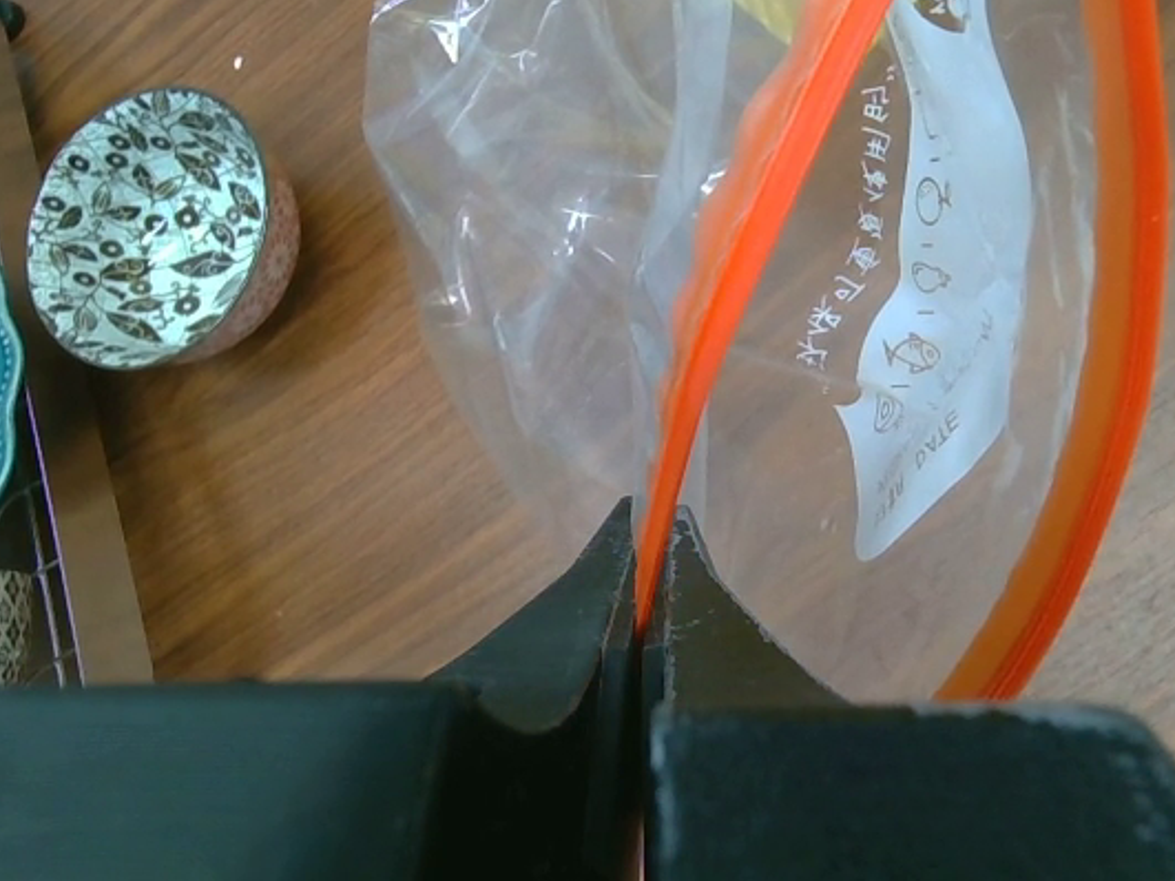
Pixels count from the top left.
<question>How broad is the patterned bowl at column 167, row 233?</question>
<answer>About 11 cm.</answer>
